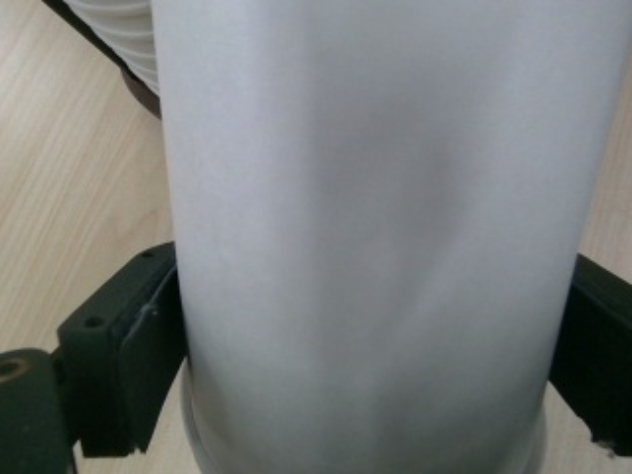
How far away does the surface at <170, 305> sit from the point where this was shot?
Approx. 75 mm.

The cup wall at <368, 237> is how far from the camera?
Approx. 53 mm.

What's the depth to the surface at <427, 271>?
Approx. 55 mm.

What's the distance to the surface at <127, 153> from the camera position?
Approx. 230 mm.

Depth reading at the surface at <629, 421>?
Approx. 62 mm.

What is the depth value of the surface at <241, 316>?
Approx. 61 mm.

